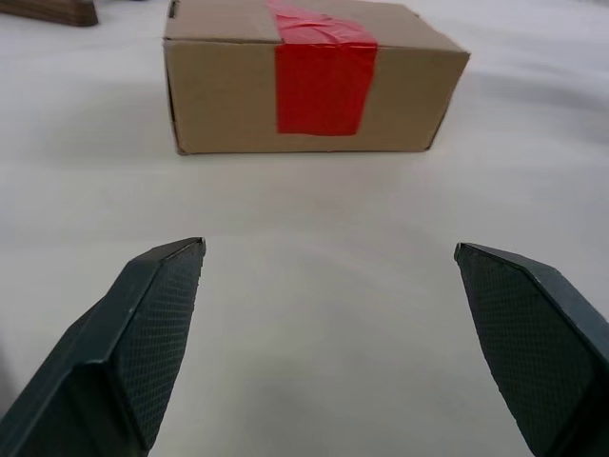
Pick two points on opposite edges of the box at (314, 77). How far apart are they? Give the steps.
Real size ≈ 15.3 cm
Edge pixels: (166, 77), (459, 77)
Apparent size = 459 - 166 = 293 px
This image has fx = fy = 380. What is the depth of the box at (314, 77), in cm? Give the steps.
Depth = focal length × real size / apparent size = 380 × 15.3 / 293 = 19.8 cm
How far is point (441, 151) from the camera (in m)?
0.233
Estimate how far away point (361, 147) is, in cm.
22.4
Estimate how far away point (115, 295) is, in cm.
6.5
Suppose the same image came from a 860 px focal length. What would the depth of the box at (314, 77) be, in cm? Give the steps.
Depth = focal length × real size / apparent size = 860 × 15.3 / 293 = 44.9 cm
